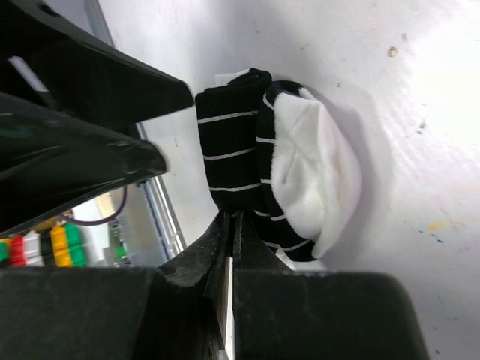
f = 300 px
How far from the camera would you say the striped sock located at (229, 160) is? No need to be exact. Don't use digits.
Thirteen centimetres
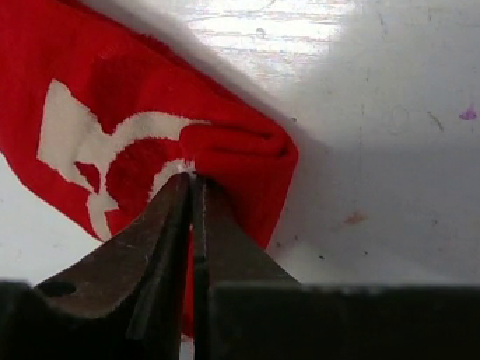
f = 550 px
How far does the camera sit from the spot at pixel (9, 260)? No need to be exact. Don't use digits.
Twenty-six centimetres
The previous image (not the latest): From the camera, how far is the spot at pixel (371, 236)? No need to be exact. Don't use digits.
Eleven centimetres
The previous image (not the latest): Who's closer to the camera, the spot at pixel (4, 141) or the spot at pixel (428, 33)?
The spot at pixel (428, 33)
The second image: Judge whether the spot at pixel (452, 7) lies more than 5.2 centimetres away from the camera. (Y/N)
Y
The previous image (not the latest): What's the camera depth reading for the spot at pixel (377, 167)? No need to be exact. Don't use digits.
Ten centimetres
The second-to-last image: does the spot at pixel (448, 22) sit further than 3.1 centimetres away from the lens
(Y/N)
Y
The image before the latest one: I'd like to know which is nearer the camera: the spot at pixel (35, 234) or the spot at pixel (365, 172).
The spot at pixel (365, 172)
